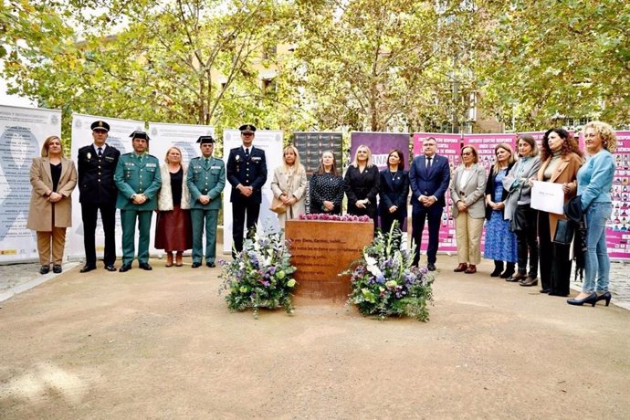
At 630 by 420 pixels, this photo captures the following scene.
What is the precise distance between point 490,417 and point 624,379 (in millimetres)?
1270

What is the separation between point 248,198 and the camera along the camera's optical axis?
8.16 meters

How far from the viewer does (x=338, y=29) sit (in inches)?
546

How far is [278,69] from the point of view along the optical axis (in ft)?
50.6

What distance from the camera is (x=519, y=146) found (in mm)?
7230

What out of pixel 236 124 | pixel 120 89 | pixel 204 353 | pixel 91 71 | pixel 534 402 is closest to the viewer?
pixel 534 402

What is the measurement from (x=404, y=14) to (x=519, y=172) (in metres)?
8.10

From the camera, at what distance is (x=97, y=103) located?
12883mm

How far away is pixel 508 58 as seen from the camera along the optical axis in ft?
32.0

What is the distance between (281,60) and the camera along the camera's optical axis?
1586 cm

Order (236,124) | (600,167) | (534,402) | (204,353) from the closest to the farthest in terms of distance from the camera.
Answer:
1. (534,402)
2. (204,353)
3. (600,167)
4. (236,124)

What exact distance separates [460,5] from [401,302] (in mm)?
11301

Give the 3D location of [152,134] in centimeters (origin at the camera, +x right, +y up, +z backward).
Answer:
(-278, 129, -905)

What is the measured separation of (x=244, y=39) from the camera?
13.4 metres

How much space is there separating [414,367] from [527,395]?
74cm

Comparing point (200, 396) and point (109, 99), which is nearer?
point (200, 396)

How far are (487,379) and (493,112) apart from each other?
12086 mm

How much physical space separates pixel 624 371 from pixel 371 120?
11.7 meters

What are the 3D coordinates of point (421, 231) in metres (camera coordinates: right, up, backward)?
(1.66, -0.33, -8.23)

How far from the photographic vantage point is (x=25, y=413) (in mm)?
2918

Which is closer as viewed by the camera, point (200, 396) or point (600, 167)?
point (200, 396)

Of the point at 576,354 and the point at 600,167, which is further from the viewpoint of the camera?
the point at 600,167

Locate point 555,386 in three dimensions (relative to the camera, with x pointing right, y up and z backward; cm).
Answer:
(152, -112, -335)
